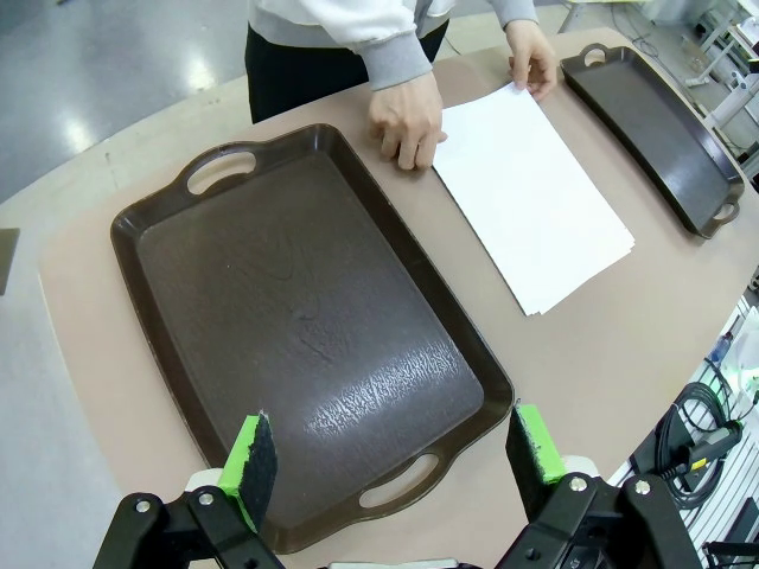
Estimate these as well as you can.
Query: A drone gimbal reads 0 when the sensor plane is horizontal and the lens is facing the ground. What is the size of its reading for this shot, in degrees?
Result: 22
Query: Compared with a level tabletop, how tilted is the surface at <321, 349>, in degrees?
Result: 1
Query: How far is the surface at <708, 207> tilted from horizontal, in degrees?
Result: 1
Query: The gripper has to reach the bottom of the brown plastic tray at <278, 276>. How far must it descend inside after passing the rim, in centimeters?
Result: 2.0
